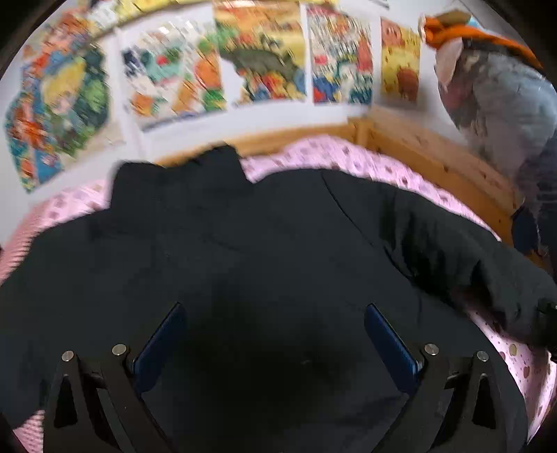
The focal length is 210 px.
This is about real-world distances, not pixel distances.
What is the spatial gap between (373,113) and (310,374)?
76.5 cm

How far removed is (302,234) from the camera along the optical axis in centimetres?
23.8

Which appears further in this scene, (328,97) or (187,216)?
(328,97)

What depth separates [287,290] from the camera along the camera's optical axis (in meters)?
0.192

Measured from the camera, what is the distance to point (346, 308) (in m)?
0.174

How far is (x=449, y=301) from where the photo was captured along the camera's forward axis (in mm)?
160

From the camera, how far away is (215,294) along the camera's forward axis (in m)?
0.194

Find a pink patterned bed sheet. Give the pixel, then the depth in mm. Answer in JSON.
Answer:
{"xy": [313, 157], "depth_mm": 406}

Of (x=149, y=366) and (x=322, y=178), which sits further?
(x=322, y=178)

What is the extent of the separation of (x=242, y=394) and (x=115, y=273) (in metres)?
0.181

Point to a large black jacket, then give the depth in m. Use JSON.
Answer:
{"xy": [265, 251], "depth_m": 0.224}

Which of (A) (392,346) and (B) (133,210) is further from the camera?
(B) (133,210)

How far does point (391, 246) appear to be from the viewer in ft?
0.709

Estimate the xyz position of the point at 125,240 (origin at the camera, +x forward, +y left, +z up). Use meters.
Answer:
(0.227, 0.192, 0.003)

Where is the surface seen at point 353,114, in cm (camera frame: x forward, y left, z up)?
(63.9, -28.1, 46.2)

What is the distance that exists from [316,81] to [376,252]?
1.982 ft

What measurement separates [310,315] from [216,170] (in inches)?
9.06

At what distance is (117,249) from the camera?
0.692 feet

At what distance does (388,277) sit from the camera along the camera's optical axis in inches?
7.64
